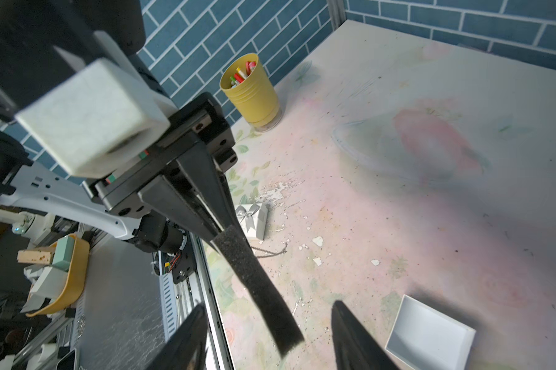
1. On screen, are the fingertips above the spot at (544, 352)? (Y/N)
Y
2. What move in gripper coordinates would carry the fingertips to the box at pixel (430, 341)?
21.7 centimeters to the right, then 19.7 centimeters down, then 10.2 centimeters forward
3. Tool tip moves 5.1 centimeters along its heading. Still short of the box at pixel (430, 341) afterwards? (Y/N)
Y
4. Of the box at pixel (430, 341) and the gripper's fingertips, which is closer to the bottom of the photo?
the box at pixel (430, 341)
